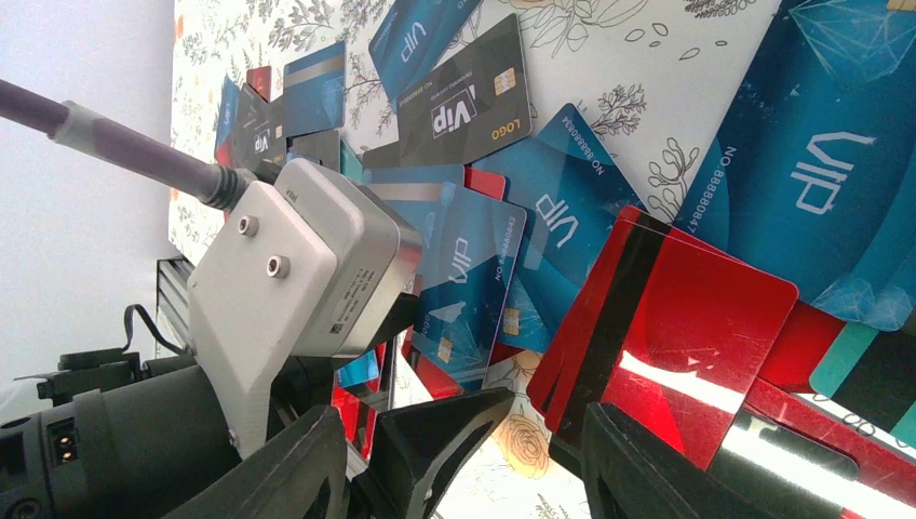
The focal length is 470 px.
1. whats the distance gripper tips -> the blue chip card at (421,24)
21.2 cm
2. Distance the end effector must still advance to draw level with the blue VIP card at (570,188)?
9.5 cm
3. Would you say the blue VIP card at (570,188) is left or right of the gripper?
right
